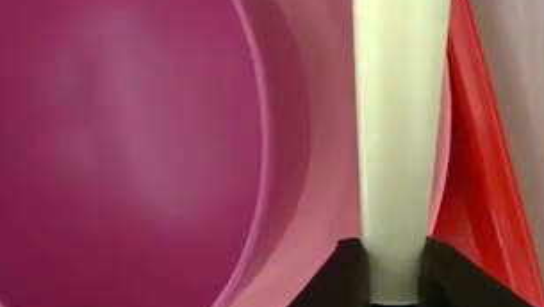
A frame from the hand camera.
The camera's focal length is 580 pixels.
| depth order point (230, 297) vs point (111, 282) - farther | point (111, 282) |
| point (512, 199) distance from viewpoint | 0.175 m |
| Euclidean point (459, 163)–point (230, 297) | 0.087 m |
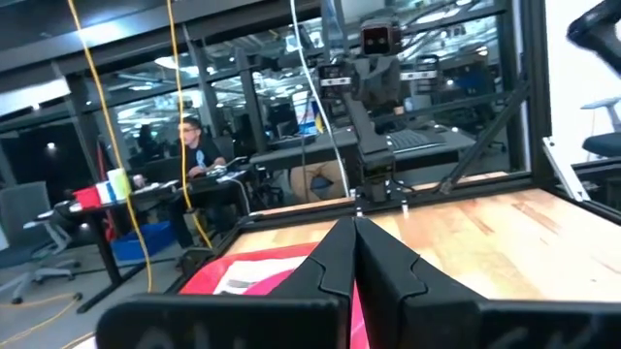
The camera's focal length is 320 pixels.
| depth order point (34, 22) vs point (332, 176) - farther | point (34, 22) |
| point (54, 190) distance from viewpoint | 3.867 m |
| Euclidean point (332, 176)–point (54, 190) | 3.548 m |
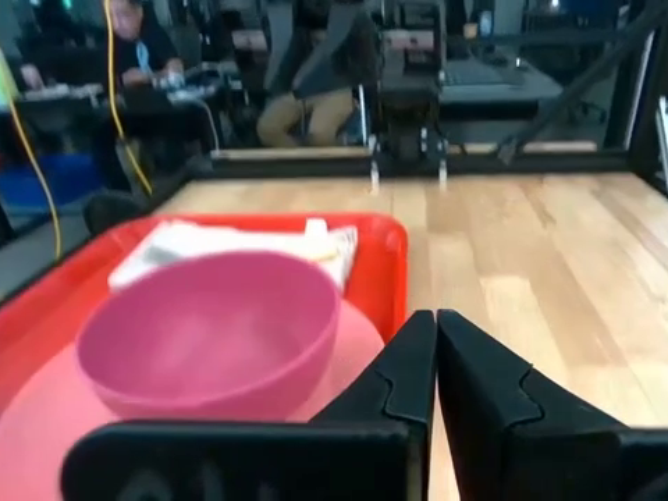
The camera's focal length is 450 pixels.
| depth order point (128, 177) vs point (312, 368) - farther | point (128, 177) |
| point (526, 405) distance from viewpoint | 0.059 m |
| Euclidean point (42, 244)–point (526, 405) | 3.263 m |
